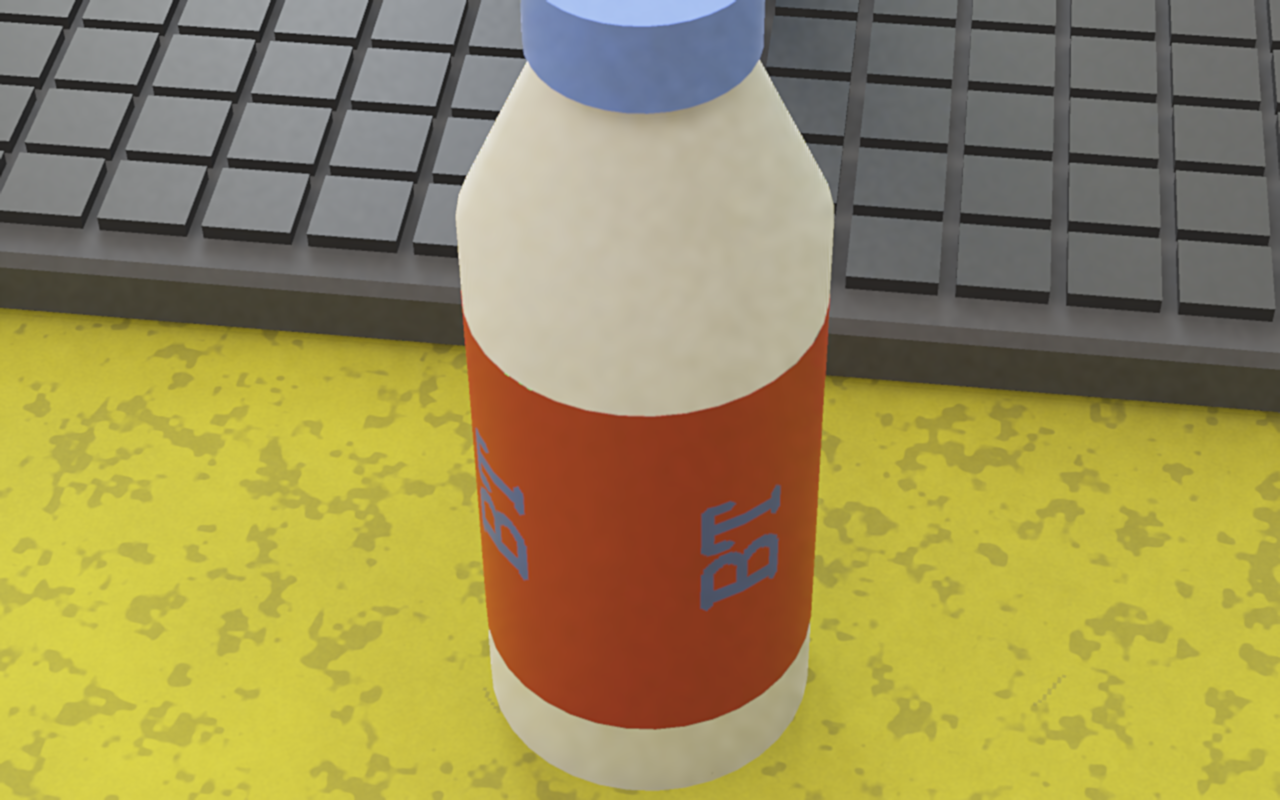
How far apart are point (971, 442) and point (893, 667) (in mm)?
52

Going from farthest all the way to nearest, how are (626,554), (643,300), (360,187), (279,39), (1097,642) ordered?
(279,39) → (360,187) → (1097,642) → (626,554) → (643,300)

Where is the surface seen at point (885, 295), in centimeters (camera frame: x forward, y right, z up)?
(44.5, 4.2, 1.8)

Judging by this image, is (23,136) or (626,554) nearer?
(626,554)

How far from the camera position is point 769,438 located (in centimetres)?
34.3

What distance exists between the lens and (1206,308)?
439 mm

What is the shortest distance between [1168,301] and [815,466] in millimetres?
108

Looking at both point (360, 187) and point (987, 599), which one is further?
point (360, 187)

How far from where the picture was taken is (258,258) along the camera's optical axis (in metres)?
0.453

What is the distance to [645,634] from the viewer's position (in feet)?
1.188

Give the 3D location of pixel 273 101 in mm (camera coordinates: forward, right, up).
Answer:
(482, -69, 56)

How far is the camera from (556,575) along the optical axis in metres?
0.358

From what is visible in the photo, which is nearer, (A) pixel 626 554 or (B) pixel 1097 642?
(A) pixel 626 554

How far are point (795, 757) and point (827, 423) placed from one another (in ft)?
0.236

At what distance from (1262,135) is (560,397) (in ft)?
0.627

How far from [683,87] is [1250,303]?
6.51 inches

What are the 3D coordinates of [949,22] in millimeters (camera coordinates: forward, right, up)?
(496, 60, 73)

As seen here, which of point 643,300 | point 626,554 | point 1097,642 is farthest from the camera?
point 1097,642

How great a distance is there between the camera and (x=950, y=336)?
439 mm

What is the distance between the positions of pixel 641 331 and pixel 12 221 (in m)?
0.180

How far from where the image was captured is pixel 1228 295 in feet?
1.442

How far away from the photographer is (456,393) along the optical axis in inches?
17.66

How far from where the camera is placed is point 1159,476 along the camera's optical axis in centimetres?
43.3
